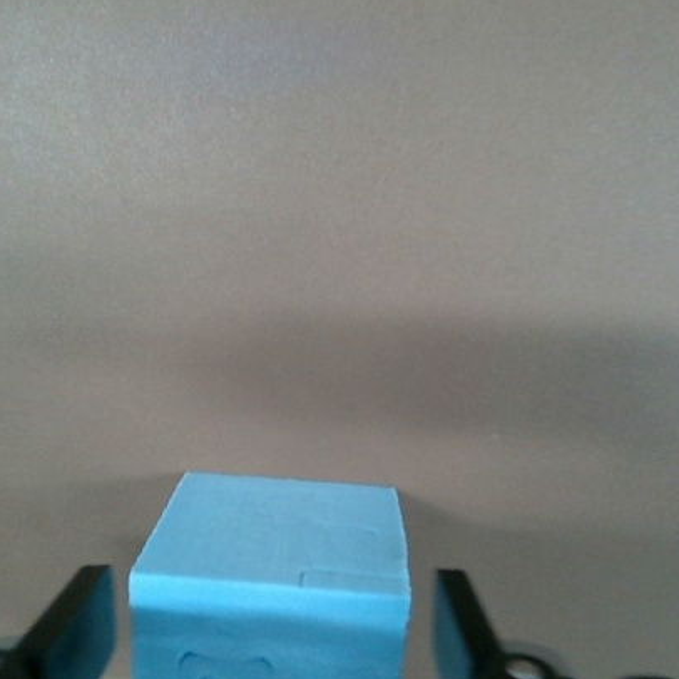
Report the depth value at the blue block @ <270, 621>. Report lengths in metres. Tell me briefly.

Close to 0.133 m.

